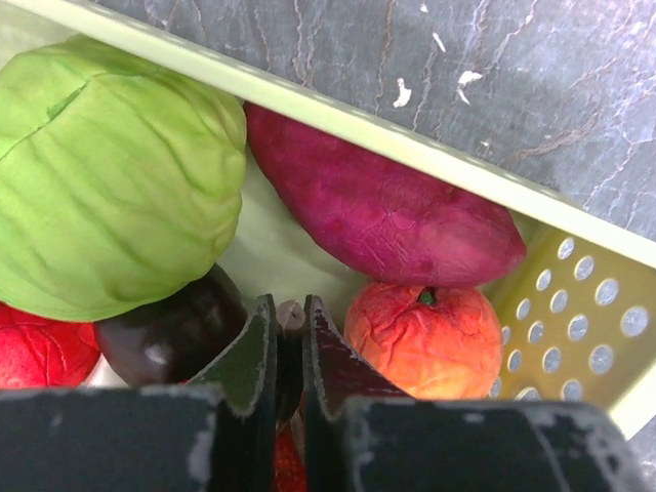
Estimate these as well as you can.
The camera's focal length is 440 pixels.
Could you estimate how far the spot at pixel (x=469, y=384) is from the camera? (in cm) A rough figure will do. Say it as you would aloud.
Sixteen centimetres

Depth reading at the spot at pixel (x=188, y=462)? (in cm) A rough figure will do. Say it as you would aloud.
Three centimetres

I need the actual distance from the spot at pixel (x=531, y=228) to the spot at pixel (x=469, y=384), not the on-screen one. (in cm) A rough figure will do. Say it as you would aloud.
Seven centimetres

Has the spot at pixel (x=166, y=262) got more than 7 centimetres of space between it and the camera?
Yep

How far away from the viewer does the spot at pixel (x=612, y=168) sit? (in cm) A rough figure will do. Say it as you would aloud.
Eighteen centimetres

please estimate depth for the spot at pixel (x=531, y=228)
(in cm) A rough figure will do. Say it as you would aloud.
Nineteen centimetres

